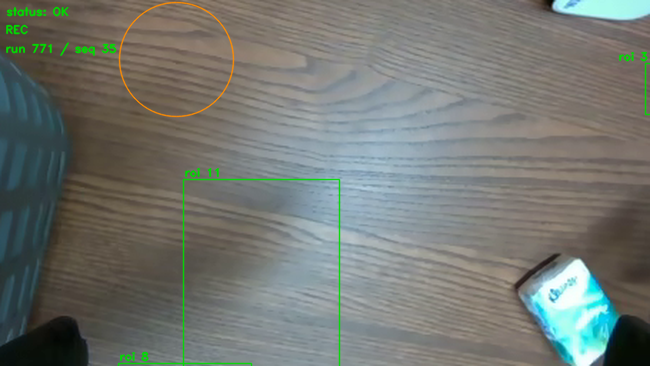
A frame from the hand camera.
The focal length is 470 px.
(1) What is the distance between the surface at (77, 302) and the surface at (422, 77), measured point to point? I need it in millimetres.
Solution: 311 millimeters
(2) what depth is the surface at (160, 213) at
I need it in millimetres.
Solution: 340 millimeters
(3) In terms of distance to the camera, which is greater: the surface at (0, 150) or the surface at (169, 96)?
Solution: The surface at (169, 96)
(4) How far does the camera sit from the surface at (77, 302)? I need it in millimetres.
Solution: 330 millimeters
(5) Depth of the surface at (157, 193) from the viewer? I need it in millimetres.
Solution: 339 millimeters
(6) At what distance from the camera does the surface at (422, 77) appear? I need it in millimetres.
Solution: 373 millimeters
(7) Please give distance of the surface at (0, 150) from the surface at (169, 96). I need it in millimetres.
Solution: 160 millimeters
